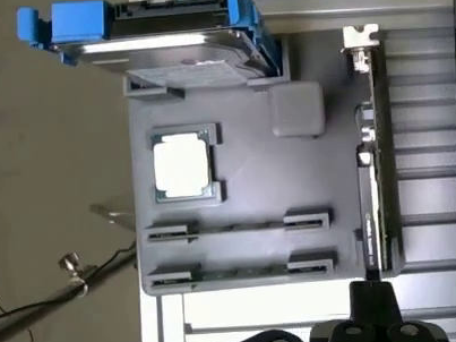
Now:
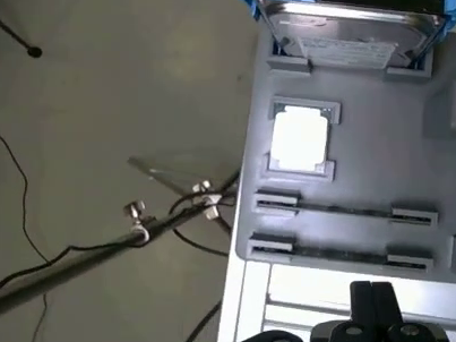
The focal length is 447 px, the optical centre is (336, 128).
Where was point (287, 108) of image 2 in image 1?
[164, 138]
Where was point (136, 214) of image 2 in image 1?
[71, 266]
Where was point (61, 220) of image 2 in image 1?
[32, 282]
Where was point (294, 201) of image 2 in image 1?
[185, 228]
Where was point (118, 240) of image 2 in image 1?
[51, 297]
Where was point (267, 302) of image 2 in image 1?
[187, 332]
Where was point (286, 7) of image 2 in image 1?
[86, 48]
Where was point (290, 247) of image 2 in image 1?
[189, 275]
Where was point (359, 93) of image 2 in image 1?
[234, 109]
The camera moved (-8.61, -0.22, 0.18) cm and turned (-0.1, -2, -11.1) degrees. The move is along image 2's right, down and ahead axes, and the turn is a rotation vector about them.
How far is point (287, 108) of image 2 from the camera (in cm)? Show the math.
Match in image 1: (164, 138)
Lens distortion: small
Corrected for the turn = (164, 138) rotated by (0.1, 2, 11.1) degrees = (183, 106)
Disparity in x = 183 - 287 = -104 px
Pixels from centre = 183 - 336 = -153 px
Depth = (focal length · move right - pixels from centre · move ahead) / disparity = (447 · (-8.61) - (-153) · 0.18) / (-104) = (-3848.67 - (-27.54)) / (-104) = -3821.13 / (-104) = 36.7 cm
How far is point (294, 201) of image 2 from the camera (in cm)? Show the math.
Match in image 1: (185, 228)
Lens distortion: small
Corrected for the turn = (185, 228) rotated by (0.1, 2, 11.1) degrees = (186, 197)
Disparity in x = 186 - 294 = -108 px
Pixels from centre = 186 - 336 = -150 px
Depth = (focal length · move right - pixels from centre · move ahead) / disparity = (447 · (-8.61) - (-150) · 0.18) / (-108) = (-3848.67 - (-27)) / (-108) = -3821.67 / (-108) = 35.4 cm
